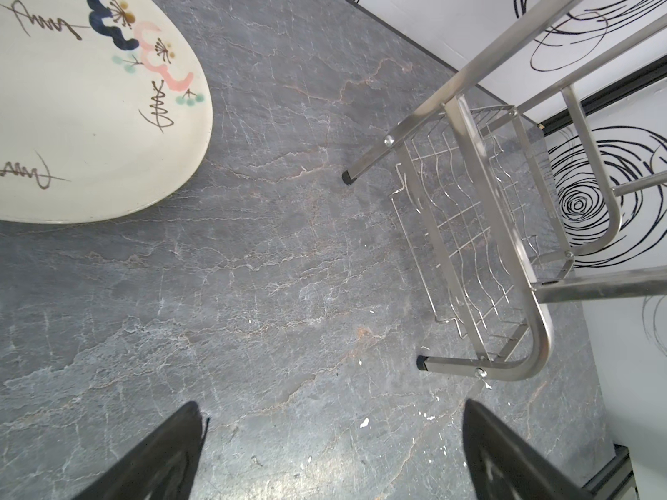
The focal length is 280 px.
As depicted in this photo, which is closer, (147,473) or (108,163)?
(147,473)

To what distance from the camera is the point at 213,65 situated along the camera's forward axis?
0.907ft

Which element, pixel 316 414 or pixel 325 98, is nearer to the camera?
pixel 316 414

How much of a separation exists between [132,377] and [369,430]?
0.707 feet

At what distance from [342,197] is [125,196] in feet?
0.672

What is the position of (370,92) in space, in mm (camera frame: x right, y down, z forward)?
(52, -205, 393)

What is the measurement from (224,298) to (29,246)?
0.409 ft

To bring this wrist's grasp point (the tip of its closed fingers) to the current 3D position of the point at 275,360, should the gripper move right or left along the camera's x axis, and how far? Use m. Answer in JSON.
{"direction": "left", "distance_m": 0.051}

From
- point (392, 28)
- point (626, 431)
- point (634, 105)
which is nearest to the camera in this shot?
point (392, 28)

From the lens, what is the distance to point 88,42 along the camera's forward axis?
0.711 ft

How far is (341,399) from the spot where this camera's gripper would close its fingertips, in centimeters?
19.8

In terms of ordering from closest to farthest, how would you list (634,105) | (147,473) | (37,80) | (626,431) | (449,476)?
(147,473)
(37,80)
(449,476)
(626,431)
(634,105)

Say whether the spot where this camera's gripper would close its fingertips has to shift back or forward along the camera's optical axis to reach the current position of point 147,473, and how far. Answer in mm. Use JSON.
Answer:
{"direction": "back", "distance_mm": 27}

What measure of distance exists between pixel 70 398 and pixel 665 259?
0.943 meters

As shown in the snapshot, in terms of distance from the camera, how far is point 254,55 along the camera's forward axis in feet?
0.995

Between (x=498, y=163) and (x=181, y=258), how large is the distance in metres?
0.574

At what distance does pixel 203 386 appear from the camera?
21.5cm

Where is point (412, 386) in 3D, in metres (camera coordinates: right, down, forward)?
(0.092, 0.149, 0.324)

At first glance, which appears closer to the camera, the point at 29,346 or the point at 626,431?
the point at 29,346

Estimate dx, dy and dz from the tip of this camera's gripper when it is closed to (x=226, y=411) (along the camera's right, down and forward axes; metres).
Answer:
(-0.084, 0.066, 0.125)

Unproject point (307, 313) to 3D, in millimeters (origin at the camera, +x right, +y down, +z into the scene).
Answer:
(-26, 58, 272)

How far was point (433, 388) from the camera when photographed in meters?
0.341

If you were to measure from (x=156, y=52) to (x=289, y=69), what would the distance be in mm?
137

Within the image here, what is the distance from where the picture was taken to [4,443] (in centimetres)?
15.8

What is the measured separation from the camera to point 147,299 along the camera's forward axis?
0.682 feet

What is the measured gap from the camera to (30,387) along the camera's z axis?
16.8cm

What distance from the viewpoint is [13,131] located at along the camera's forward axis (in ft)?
0.604
